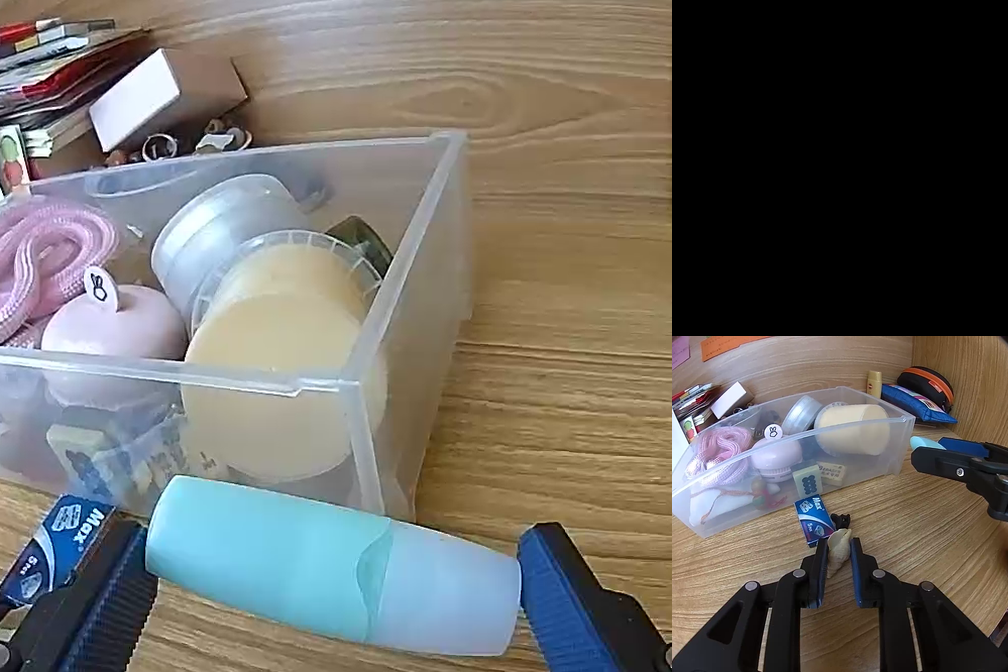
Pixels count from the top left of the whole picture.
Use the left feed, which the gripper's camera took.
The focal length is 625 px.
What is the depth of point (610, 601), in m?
0.086
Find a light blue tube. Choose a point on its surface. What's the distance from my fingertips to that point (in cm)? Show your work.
Where the fingertips would meet: at (338, 548), depth ≈ 12.9 cm
Light blue tube: at (332, 578), depth ≈ 10.4 cm
Ahead = object depth − fingertip depth = 10.4 − 12.9 = -2.5 cm
Right of the fingertips ≈ -0.1 cm
Down from the fingertips ≈ -0.2 cm
Total distance = √(ahead² + right² + down²) = √((-2.5)² + (-0.1)² + (-0.2)²) = 2.5 cm
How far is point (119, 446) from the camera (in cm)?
17.9
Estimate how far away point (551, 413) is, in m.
0.216
